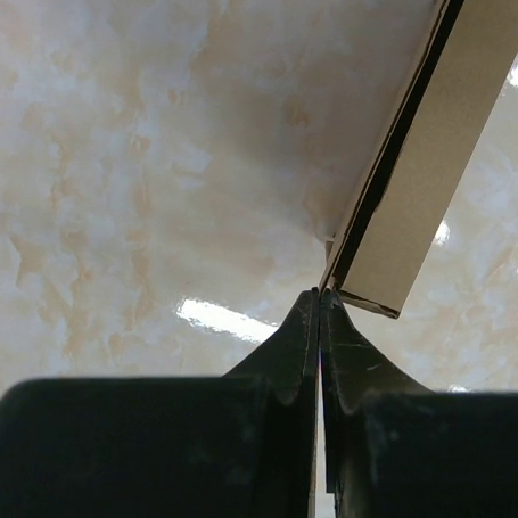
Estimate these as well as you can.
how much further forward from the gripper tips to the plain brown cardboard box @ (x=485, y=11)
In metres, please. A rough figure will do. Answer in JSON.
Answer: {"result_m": 0.07}
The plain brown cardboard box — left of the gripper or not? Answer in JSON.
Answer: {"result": false}
